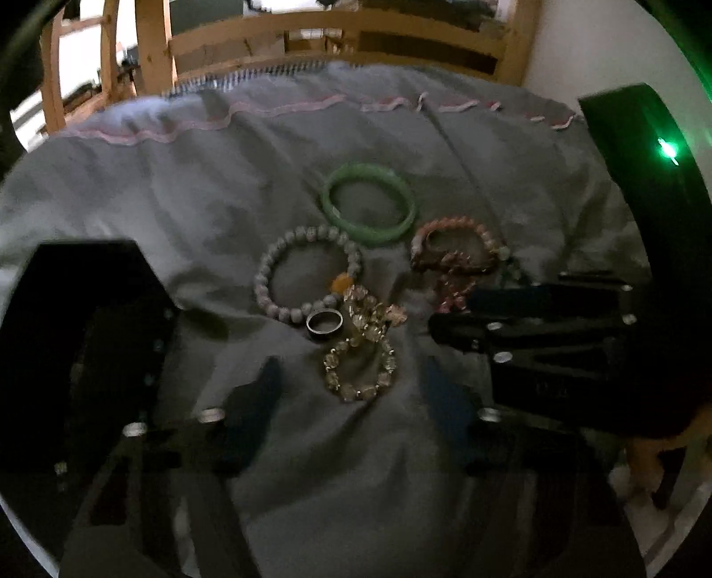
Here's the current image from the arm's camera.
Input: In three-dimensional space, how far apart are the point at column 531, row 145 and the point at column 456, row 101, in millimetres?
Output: 146 mm
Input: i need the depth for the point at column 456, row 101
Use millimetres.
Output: 318 mm
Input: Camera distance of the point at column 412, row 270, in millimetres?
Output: 181 mm
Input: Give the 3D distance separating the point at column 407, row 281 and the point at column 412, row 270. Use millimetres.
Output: 11 mm
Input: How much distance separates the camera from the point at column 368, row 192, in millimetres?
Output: 208 mm
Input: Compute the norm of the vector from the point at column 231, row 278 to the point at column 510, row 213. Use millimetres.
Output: 226 mm
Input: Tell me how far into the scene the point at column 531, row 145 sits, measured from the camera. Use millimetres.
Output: 245 mm
